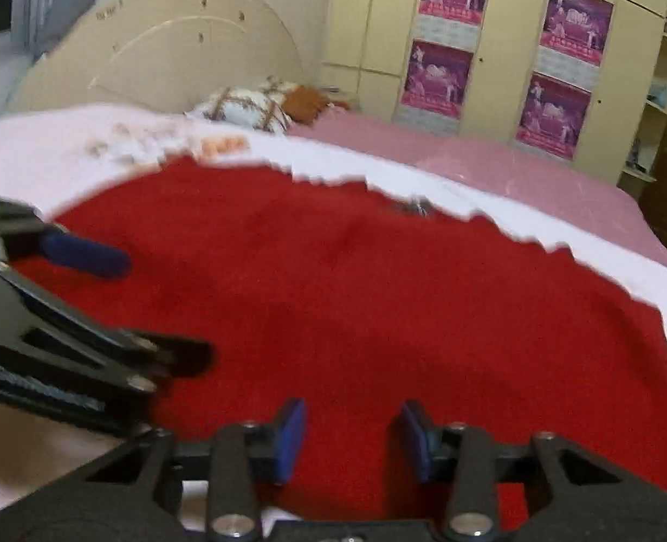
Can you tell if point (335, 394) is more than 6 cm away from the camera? Yes.
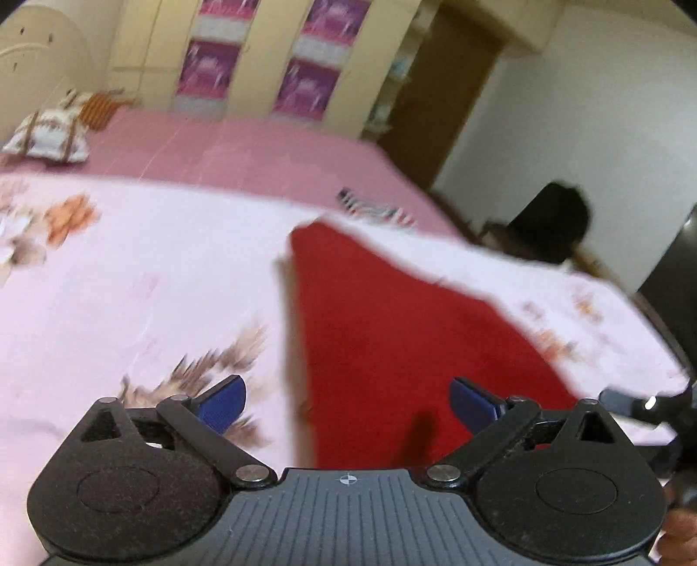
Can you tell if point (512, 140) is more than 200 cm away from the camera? Yes.
